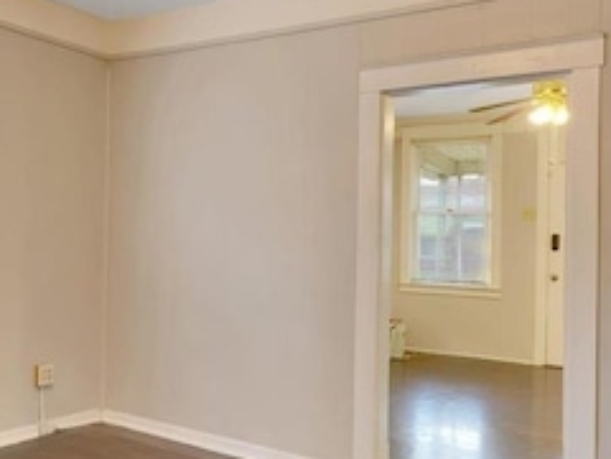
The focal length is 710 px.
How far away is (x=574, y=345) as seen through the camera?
3412 millimetres

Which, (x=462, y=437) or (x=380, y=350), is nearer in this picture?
(x=380, y=350)

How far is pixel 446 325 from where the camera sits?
8.17m

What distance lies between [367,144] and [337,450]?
1.62 meters

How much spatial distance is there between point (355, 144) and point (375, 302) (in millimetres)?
832

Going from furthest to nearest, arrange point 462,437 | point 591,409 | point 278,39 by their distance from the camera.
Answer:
point 462,437 → point 278,39 → point 591,409

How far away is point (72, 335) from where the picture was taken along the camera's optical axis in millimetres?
4357

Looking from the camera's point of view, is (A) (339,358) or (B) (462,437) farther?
(B) (462,437)

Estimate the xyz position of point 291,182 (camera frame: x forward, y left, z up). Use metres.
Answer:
(4.06, 0.11, 0.26)

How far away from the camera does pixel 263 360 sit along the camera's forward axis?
4113 millimetres

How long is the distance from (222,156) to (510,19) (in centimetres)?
167

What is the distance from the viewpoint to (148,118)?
177 inches

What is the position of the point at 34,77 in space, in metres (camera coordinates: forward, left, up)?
(4.06, 1.65, 0.92)

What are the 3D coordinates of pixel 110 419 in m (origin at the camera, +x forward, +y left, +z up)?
(4.54, 1.31, -1.27)

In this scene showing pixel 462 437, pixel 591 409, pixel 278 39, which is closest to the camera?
pixel 591 409

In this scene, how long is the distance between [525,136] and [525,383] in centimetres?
260

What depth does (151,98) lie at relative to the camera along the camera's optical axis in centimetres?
449

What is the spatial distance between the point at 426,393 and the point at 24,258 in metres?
3.56

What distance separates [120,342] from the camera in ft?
14.9

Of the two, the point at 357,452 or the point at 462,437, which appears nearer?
the point at 357,452

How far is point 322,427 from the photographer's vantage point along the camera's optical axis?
3.93m

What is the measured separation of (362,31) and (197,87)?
1.07 m

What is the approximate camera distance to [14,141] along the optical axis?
3.92 metres
